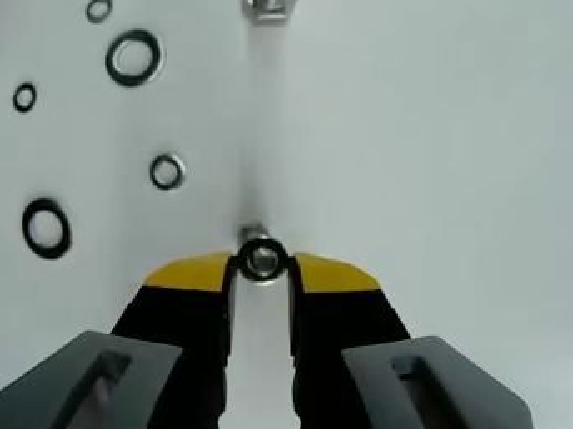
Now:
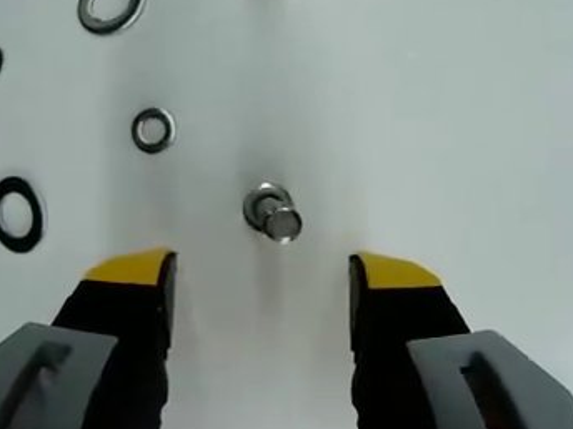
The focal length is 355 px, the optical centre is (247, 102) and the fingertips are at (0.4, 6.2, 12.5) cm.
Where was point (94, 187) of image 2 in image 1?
[116, 212]
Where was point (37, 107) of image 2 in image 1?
[68, 141]
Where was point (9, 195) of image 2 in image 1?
[40, 212]
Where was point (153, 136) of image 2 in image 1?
[167, 178]
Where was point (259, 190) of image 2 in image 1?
[251, 235]
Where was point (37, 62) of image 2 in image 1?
[67, 102]
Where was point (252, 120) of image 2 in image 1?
[248, 170]
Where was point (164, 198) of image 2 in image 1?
[173, 225]
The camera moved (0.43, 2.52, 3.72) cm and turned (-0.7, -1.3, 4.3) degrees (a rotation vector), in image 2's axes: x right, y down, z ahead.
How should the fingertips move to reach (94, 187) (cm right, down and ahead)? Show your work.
In image 1: (116, 212)
Lens distortion: significant, but it mostly cancels in the depth
Without the rotation = (116, 212) rotated by (0.7, 1.3, -4.3) degrees = (134, 216)
Shift in x = 134 - 94 = 40 px
Pixels from centre = 134 - 247 = -113 px
Depth = (focal length * move right - pixels from centre * move ahead) / shift = (355 * 0.43 - (-113) * 3.72) / 40 = (152.65 - (-420.36)) / 40 = 573.01 / 40 = 14.3 cm
Right of the camera: about -6.8 cm
Down from the camera: about 3.7 cm
Offset = (right, down, depth) - fingertips = (-6.8, 3.7, 14.3) - (0.4, 6.2, 12.5) = (-7.2, -2.5, 1.8) cm
Is that point where the fingertips would close? no
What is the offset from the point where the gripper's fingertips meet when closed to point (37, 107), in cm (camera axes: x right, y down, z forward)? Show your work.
In image 1: (68, 141)
Lens distortion: too large to triangulate
Depth by eye: about 14.7 cm
Right of the camera: about -10.0 cm
Down from the camera: about 0.2 cm
Offset = (right, down, depth) - fingertips = (-10.0, 0.2, 14.7) - (0.4, 6.2, 12.5) = (-10.4, -6.0, 2.2) cm
Is that point where the fingertips would close? no
